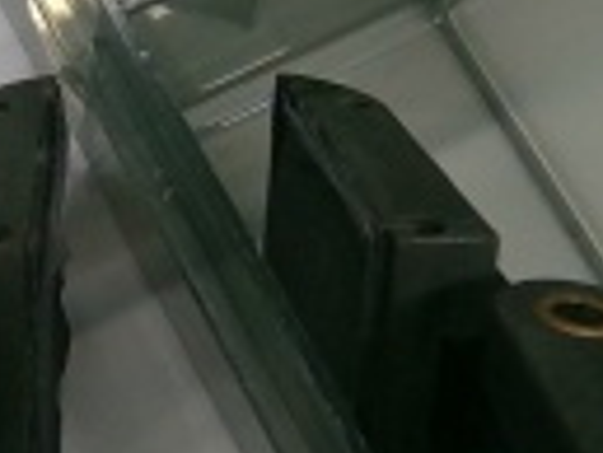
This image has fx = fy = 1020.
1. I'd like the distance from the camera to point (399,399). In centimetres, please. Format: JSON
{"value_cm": 7.4}
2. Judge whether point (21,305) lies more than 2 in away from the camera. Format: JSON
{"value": true}
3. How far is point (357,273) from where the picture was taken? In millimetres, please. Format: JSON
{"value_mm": 73}
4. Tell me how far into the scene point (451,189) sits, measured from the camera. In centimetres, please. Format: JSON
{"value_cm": 7.8}
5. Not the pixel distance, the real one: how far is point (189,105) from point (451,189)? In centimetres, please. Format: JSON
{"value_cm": 3.8}
